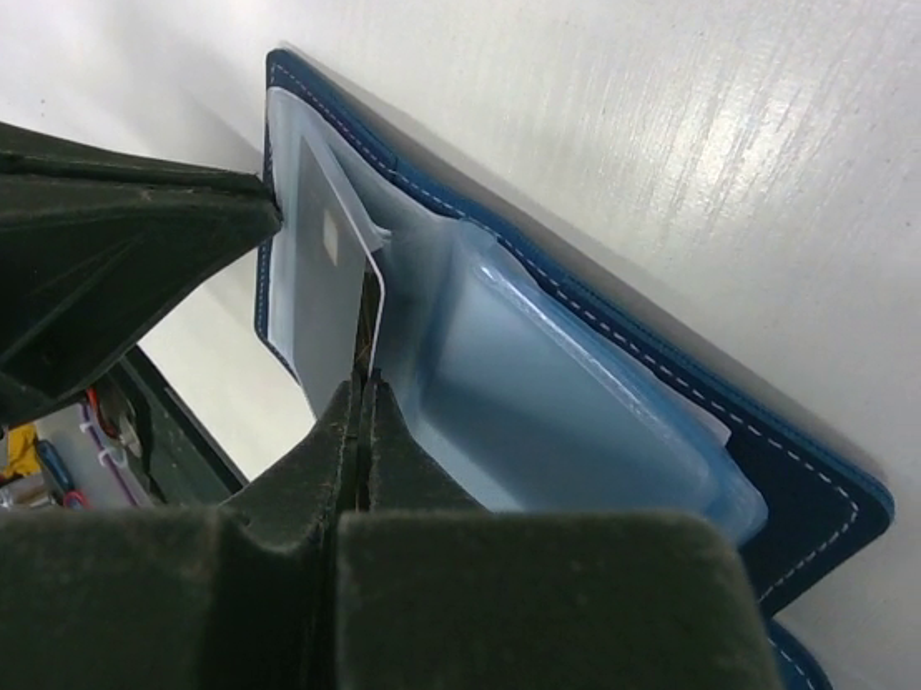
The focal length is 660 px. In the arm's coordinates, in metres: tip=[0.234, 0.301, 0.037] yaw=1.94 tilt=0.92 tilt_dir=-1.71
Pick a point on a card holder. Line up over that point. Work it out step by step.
Card holder: pixel (827, 509)
Spot straight below the gripper: (436, 361)
Offset right in the image ≈ 0.086 m
Offset up in the image ≈ 0.015 m (measured in the arm's xy plane; from this camera angle, the point appears below the landing spot)
Image right, in the arm's axes = (cos(yaw), sin(yaw)) = (cos(1.94), sin(1.94)) = (-0.361, 0.933)
Image up, in the arm's axes = (-sin(yaw), cos(yaw)) = (-0.933, -0.361)
Move = offset right * image right + offset up * image up = 0.086 * (-0.361, 0.933) + 0.015 * (-0.933, -0.361) = (-0.045, 0.075) m
Target = tip + move = (0.234, 0.301) + (-0.045, 0.075) = (0.189, 0.376) m
Length of the move = sqrt((-0.045)^2 + 0.075^2) = 0.087 m
Lined up before the move (within 0.02 m)? 0.087 >= 0.02, so no
